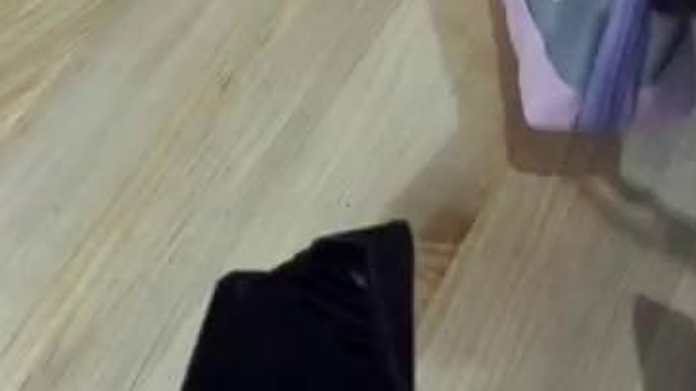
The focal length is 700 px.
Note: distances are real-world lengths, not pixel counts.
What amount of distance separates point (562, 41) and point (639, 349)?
133mm

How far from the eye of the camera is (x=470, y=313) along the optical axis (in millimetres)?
301

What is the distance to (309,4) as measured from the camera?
1.241 feet

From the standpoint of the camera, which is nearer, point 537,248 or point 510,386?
point 510,386

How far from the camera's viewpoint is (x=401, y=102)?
0.35m

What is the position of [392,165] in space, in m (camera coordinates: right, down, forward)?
(0.022, -0.014, 0.334)

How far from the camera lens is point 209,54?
0.37 metres

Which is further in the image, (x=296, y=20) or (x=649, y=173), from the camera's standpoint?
(x=296, y=20)

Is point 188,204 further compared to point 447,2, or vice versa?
point 447,2

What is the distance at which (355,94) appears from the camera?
352 millimetres

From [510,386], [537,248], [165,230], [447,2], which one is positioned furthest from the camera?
[447,2]

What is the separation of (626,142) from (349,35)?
15.0 cm

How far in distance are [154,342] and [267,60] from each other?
0.15 metres

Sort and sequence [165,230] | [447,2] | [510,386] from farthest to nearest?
[447,2] > [165,230] > [510,386]

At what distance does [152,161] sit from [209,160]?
2.8 cm

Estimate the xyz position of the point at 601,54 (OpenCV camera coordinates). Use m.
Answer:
(0.092, -0.051, 0.246)

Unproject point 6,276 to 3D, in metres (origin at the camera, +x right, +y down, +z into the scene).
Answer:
(-0.156, 0.038, 0.337)

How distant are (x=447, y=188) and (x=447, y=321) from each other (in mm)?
63

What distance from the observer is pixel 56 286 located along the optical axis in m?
0.33

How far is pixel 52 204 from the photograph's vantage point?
0.35 meters

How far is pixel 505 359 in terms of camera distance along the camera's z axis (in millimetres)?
291

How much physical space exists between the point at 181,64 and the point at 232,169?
2.76 inches

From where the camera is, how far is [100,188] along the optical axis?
1.145ft
